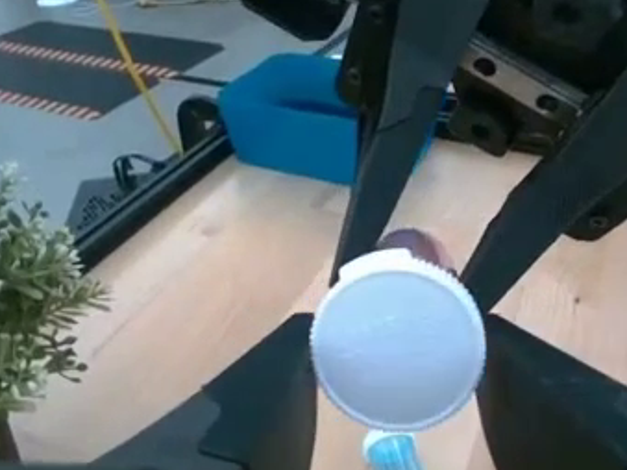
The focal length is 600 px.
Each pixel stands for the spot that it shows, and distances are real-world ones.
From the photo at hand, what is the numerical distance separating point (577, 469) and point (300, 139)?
18.46 inches

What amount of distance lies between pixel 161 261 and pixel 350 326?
0.39 m

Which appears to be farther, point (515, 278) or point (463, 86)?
point (463, 86)

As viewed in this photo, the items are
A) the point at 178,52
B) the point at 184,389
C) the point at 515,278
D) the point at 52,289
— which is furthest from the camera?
the point at 178,52

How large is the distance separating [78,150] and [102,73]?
84.4 centimetres

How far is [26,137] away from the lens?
2.56 meters

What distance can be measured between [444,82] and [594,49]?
0.141 feet

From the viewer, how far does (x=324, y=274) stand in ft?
1.42

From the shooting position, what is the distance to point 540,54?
15.9 cm

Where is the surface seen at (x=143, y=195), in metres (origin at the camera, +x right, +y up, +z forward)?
(-0.140, 0.033, 0.504)

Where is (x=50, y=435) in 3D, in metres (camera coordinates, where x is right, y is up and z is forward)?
(-0.145, -0.111, 0.336)

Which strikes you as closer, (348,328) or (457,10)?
(348,328)

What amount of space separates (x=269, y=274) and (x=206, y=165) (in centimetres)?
16.6

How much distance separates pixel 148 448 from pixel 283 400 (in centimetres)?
1.9

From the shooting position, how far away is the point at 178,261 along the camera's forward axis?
0.46 metres

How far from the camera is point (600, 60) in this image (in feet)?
0.50

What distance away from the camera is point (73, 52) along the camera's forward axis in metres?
3.35

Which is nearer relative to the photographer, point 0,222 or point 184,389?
point 0,222

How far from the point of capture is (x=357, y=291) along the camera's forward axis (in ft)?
0.29

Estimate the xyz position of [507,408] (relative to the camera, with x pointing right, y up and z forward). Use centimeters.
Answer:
(2.9, -2.6, 8.7)

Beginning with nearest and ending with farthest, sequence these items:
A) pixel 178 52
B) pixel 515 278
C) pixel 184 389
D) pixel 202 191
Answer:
pixel 515 278, pixel 184 389, pixel 202 191, pixel 178 52

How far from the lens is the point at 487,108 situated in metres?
0.18

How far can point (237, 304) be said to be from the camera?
41.4 centimetres
